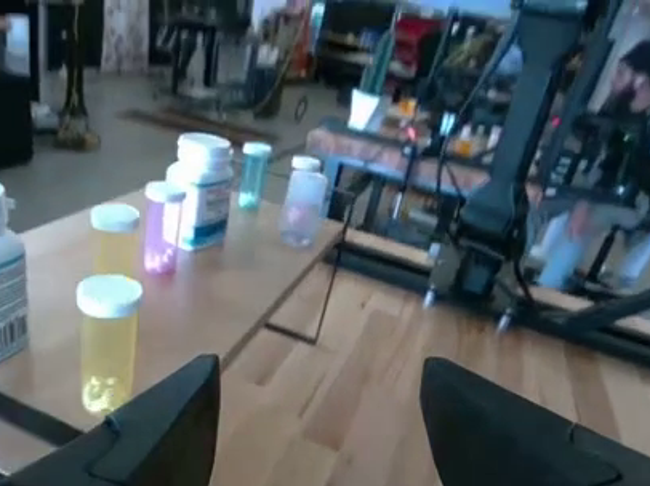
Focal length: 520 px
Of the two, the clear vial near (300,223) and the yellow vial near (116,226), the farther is the clear vial.
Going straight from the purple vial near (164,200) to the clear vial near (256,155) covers 18.0cm.
